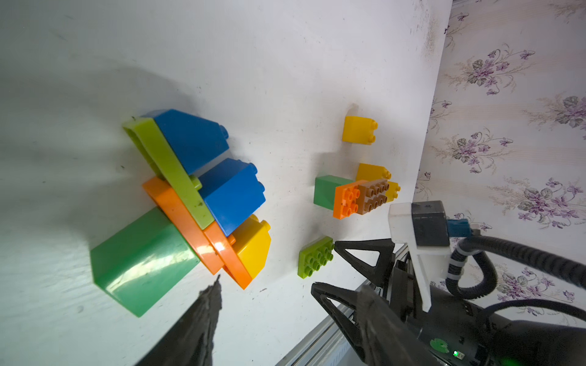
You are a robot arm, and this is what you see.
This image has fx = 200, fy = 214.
1. How far from the spot at pixel [287, 80] is the spot at pixel [531, 215]?
A) 767 millimeters B) 365 millimeters C) 83 millimeters D) 174 millimeters
A) 767 millimeters
2. If you measured straight from the spot at pixel [359, 92] to the spot at pixel [406, 74] with a ruler, what would you get?
A) 198 millimeters B) 346 millimeters C) 114 millimeters
A) 198 millimeters
3. Does the spot at pixel [406, 74] lie beyond 180 millimeters of the camera?
A) No B) Yes
B) Yes
4. What's the camera's distance to the spot at pixel [130, 344]?
A) 137 millimeters B) 253 millimeters C) 74 millimeters
A) 137 millimeters
5. Identify the one closer to the camera: the spot at pixel [106, 22] or the spot at pixel [287, 80].
A) the spot at pixel [287, 80] B) the spot at pixel [106, 22]
B) the spot at pixel [106, 22]
6. Can you tell how far the spot at pixel [531, 215] is from the camera?
A) 333 millimeters B) 913 millimeters C) 551 millimeters D) 201 millimeters
C) 551 millimeters
7. Quick check: how far is the spot at pixel [130, 344] from the spot at pixel [526, 219]?
A) 522 millimeters B) 862 millimeters
B) 862 millimeters
8. In this photo, does the spot at pixel [359, 92] lie less than 420 millimeters from the point the shot was taken from?
A) No B) Yes
B) Yes
